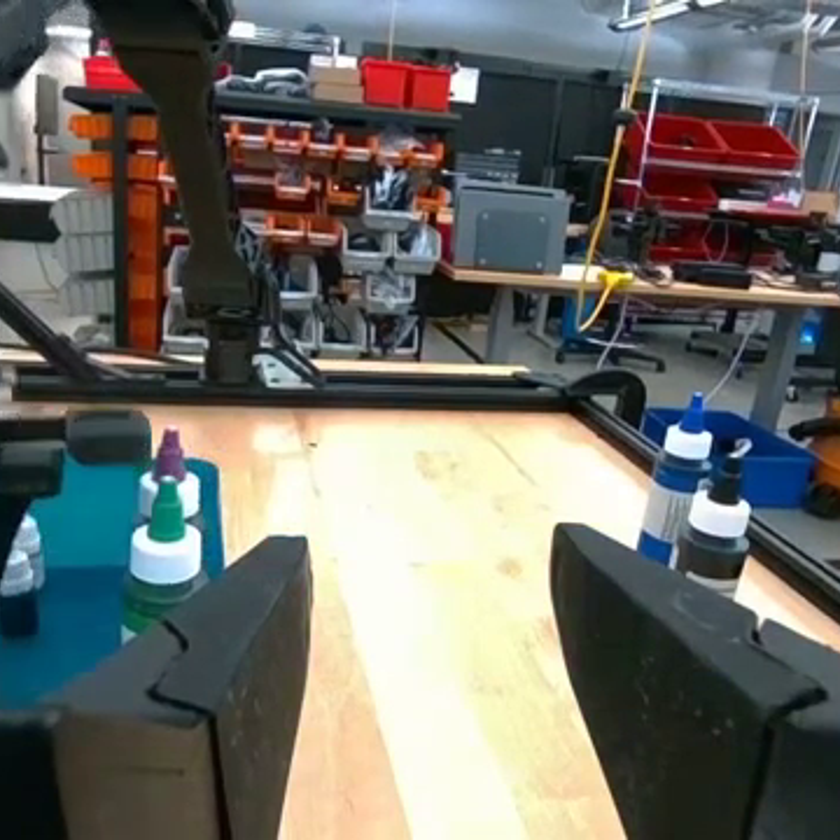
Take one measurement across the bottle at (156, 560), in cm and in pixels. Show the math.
True size ≈ 2.7 cm
Edge pixels: (130, 559), (200, 562)
Size in pixels = √((200 - 130)² + (562 - 559)²) = 70 px
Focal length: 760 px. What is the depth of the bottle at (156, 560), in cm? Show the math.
Distance from the camera = focal length · true size / size in pixels = 760 · 2.7 / 70 = 29.3 cm
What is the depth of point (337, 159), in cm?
212.9
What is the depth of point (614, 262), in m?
2.584
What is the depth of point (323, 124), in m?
2.140
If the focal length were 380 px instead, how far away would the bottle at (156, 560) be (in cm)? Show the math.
Distance from the camera = focal length · true size / size in pixels = 380 · 2.7 / 70 = 14.7 cm
